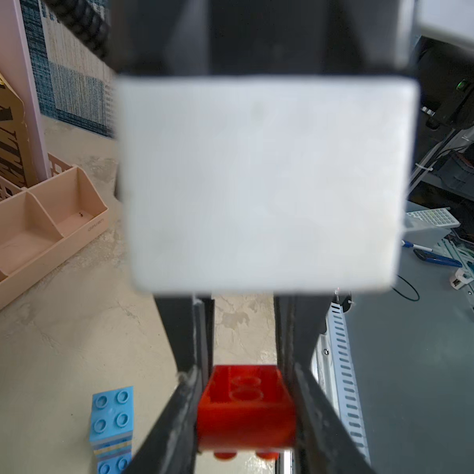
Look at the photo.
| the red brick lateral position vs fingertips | left: 0.002 m |
